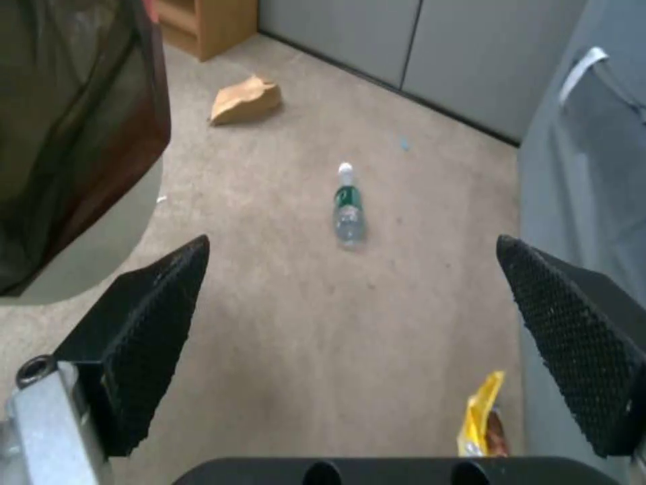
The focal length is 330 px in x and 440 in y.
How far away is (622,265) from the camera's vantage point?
33.0 cm

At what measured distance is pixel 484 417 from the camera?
1.432ft

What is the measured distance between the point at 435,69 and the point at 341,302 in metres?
0.743

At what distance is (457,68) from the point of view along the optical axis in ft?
3.222

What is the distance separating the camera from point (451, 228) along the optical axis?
70.0 cm

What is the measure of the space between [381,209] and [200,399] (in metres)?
0.449

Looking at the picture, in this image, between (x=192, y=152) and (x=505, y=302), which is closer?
(x=505, y=302)

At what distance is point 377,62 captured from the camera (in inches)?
42.80

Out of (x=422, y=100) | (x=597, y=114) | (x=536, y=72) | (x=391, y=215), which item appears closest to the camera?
(x=597, y=114)

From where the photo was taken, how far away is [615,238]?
0.353 metres

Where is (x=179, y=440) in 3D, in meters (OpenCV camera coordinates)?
(-0.169, 0.174, 0.381)

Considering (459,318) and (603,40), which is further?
(603,40)

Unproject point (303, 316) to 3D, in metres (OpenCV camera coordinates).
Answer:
(-0.031, 0.087, 0.512)

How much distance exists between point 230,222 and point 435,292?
38.6 centimetres

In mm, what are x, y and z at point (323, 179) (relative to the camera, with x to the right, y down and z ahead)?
(0, -106, 738)

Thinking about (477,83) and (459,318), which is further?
(477,83)

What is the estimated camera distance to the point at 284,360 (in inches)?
18.21

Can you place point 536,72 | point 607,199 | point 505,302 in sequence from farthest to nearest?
point 536,72 → point 505,302 → point 607,199

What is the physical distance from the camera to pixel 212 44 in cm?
104.2

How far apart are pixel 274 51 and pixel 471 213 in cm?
77.9

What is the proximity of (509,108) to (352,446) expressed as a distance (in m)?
0.906

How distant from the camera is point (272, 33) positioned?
47.96 inches

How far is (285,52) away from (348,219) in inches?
28.16
